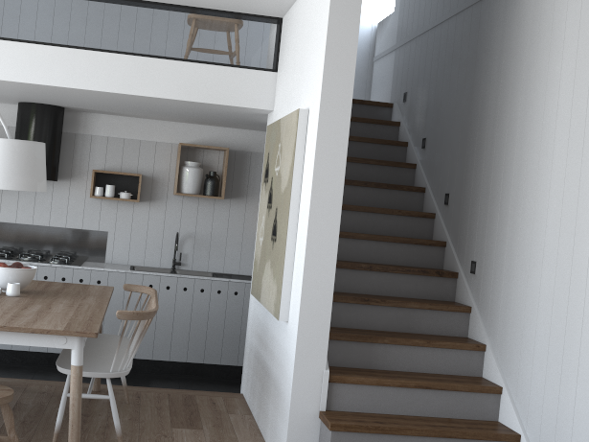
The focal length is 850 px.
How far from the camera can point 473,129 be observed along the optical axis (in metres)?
5.61

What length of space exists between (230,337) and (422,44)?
304 cm

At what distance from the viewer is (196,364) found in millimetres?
7589

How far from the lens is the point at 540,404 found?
4380 mm

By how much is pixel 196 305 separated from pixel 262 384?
7.03 ft

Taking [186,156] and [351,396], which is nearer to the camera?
[351,396]

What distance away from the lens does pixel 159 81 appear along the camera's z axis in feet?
20.1

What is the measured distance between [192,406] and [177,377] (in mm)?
1567

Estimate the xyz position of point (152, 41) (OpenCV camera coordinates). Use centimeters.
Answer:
(-105, -132, 619)

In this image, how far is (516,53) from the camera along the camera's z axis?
504 cm

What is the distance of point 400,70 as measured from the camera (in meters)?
7.39

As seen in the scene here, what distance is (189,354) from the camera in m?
7.57

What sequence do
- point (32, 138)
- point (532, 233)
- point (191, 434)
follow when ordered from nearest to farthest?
point (532, 233) → point (191, 434) → point (32, 138)

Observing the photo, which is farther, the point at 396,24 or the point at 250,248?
the point at 250,248

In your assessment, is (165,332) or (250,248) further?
(250,248)

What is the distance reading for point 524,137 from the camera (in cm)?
484

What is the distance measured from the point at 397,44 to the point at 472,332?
10.5 ft

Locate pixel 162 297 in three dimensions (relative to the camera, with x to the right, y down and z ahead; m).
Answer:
(-1.18, 0.68, 7.51)

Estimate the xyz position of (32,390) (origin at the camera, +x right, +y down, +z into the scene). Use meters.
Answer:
(-1.83, 1.18, 5.88)

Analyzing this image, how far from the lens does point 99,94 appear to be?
6.28 meters

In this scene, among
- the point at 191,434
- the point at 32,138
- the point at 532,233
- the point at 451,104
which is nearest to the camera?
the point at 532,233

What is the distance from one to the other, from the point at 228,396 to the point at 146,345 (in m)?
1.44

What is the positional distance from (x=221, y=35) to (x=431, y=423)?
128 inches
